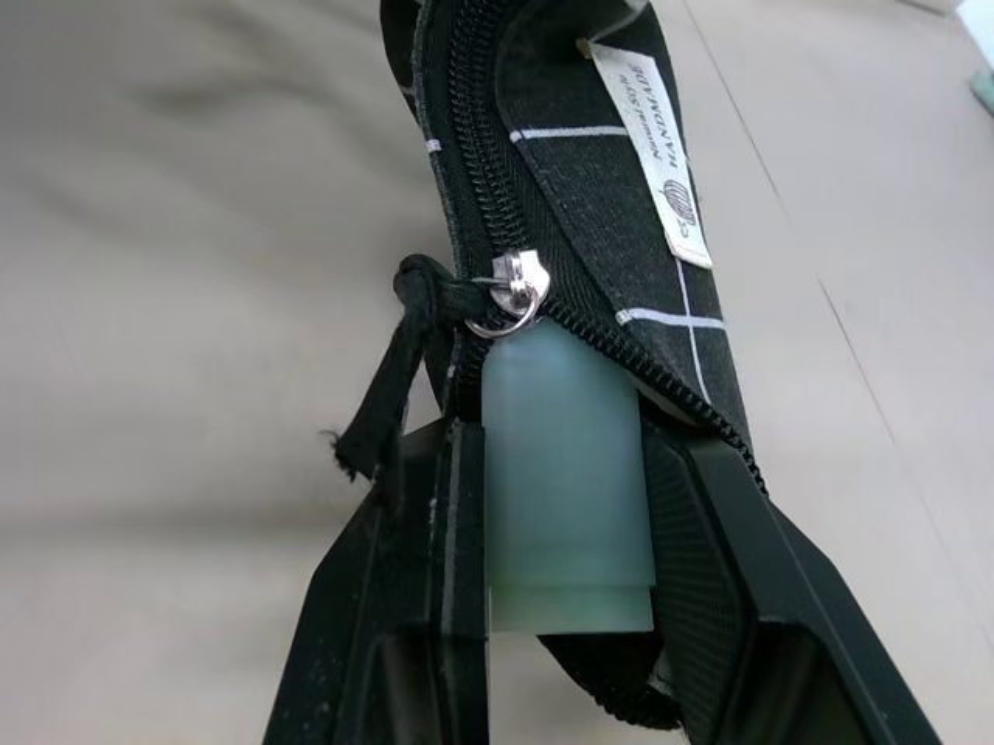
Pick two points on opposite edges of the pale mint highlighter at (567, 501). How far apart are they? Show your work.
True size ≈ 4.0 cm
Opposite edges: (561, 329), (573, 633)
Size in the image = √((573 − 561)² + (633 − 329)²) = 304 px
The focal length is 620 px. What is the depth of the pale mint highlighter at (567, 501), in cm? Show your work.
Depth = focal length × true size ÷ size in the image = 620 × 4.0 ÷ 304 = 8.2 cm
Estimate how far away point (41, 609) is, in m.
0.13
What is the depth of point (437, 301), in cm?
8.1
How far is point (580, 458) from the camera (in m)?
0.08
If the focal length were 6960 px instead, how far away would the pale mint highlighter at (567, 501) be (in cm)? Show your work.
Depth = focal length × true size ÷ size in the image = 6960 × 4.0 ÷ 304 = 91.6 cm
